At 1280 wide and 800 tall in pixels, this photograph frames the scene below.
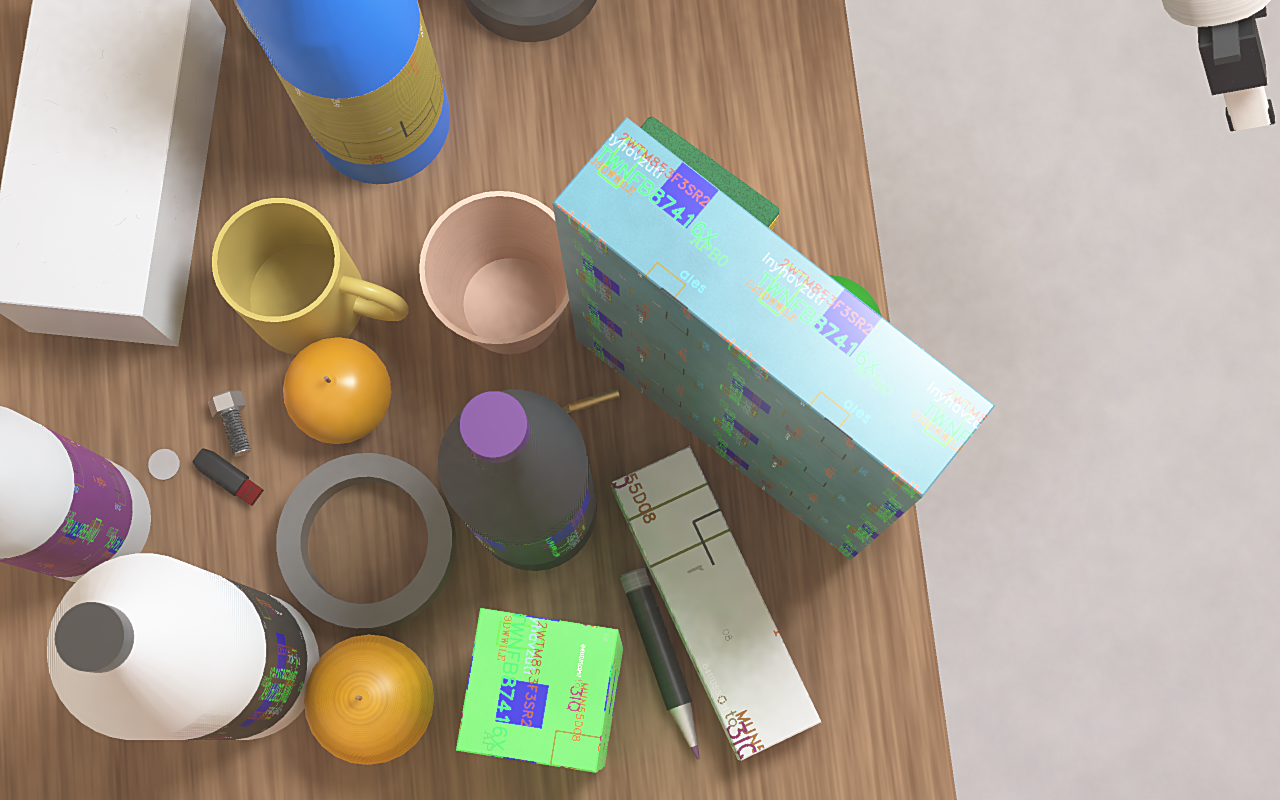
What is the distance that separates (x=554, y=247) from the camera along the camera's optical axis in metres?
1.07

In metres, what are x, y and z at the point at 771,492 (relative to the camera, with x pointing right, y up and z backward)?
(0.079, -0.056, -1.090)

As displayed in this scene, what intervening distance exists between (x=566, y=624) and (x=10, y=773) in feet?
1.30

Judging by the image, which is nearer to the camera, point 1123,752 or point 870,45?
point 1123,752

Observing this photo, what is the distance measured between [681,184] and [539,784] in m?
0.41

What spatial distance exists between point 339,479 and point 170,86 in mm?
252

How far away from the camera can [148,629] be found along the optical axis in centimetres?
81.1

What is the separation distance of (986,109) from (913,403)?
3.748ft

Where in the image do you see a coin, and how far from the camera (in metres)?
[164,464], 1.107 metres

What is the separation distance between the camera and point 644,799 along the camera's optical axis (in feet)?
3.51

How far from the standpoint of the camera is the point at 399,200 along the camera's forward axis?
1.14 metres

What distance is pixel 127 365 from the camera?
112.1cm

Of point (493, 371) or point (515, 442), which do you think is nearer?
point (515, 442)

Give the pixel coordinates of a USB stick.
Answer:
(227, 476)

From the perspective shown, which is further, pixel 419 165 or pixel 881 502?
pixel 419 165

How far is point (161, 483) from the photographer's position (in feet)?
3.63

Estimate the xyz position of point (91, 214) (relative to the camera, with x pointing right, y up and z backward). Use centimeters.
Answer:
(-31.9, 10.8, -105.3)

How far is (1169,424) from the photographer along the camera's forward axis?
72.02 inches

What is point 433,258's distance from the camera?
1.05m
